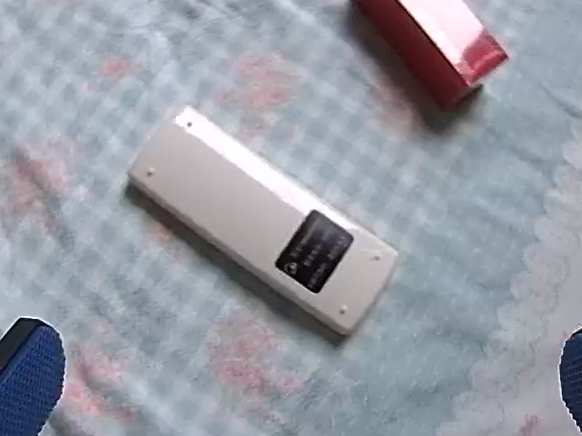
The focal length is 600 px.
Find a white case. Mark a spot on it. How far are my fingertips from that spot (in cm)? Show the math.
Where the fingertips would meet: pixel (314, 312), depth ≈ 13.1 cm
White case: pixel (194, 171), depth ≈ 32.7 cm
Forward = object depth - fingertip depth = 32.7 - 13.1 = 19.6 cm
Right of the fingertips ≈ -6.7 cm
Down from the fingertips ≈ -2.7 cm
Total distance = √(forward² + right² + down²) = √(19.6² + (-6.7)² + (-2.7)²) = 20.9 cm
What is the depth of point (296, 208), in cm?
33.0
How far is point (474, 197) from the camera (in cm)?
37.1
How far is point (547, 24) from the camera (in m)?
0.42
